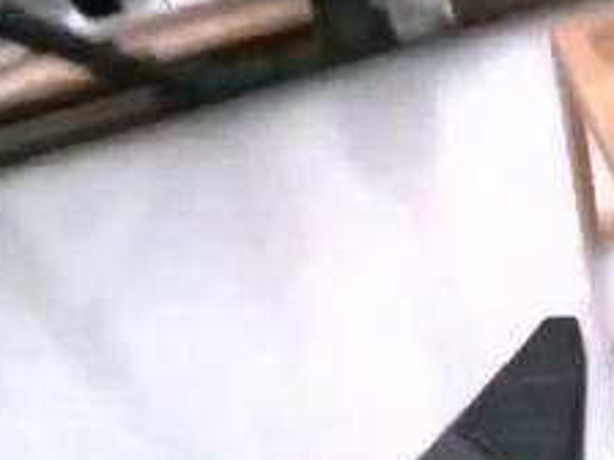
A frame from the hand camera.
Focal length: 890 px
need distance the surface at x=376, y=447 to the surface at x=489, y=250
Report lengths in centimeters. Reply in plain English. The distance separating the surface at x=376, y=447 and the surface at x=489, y=250 is roughly 16.9 cm.
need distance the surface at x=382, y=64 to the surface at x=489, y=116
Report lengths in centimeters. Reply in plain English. The distance separating the surface at x=382, y=64 and the surface at x=489, y=116 is roughly 13.7 cm.
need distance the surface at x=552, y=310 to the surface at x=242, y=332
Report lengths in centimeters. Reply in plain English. The distance separating the surface at x=552, y=310 and the surface at x=242, y=332 is roughly 22.2 cm.
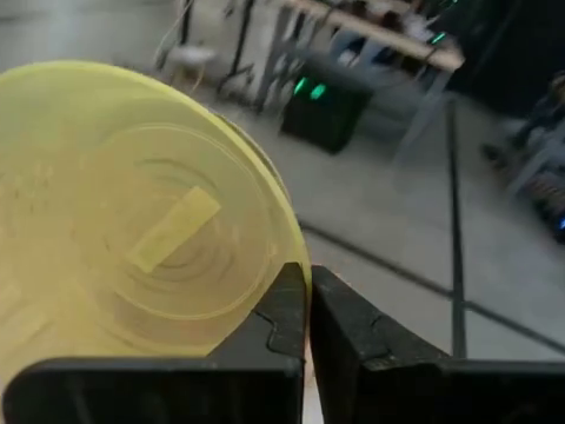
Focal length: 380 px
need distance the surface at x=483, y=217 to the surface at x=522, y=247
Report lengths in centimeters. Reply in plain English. The distance separating the surface at x=483, y=217 and the surface at x=522, y=247 is roughly 32.9 cm.
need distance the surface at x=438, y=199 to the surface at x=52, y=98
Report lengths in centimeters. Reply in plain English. The distance separating the surface at x=438, y=199 and the surface at x=52, y=98 is roughly 300.7 cm.
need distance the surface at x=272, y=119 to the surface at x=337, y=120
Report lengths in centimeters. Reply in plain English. The distance separating the surface at x=272, y=119 and the surface at x=337, y=120 is roughly 55.0 cm.
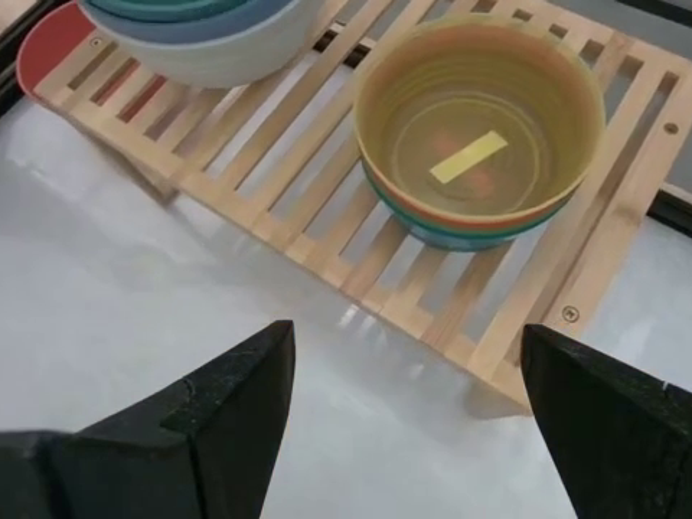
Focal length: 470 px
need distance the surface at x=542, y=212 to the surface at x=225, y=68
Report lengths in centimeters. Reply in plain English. The distance separating the surface at x=542, y=212 and the surface at x=225, y=68 is roughly 20.0 cm.
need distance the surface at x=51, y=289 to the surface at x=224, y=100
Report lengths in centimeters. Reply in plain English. The distance separating the surface at x=51, y=289 and the surface at x=224, y=100 is roughly 31.6 cm.
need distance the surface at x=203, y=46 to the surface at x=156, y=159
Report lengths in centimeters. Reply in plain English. The distance separating the surface at x=203, y=46 and the surface at x=156, y=159 is roughly 9.2 cm.
